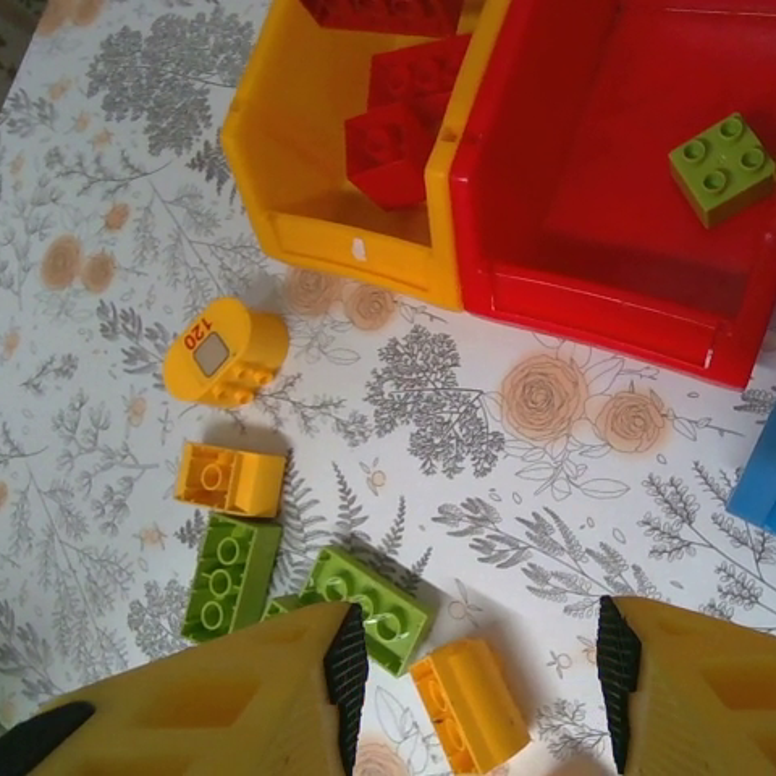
Horizontally speaking, would a leftward step take the gripper toward the red container at pixel (598, 307)? Answer: nope
what move in the camera's directions, left/right, up/down and forward/back, gets the orange lego at pixel (469, 704) to where the red container at pixel (598, 307) is? Answer: right: 5.0 centimetres, then up: 15.4 centimetres, then back: 0.3 centimetres
are my fingertips right of the green lego at pixel (723, 165)? Answer: nope
Advancing 37 centimetres: do the gripper fingertips stop short of the green lego at pixel (723, 165)? Answer: nope
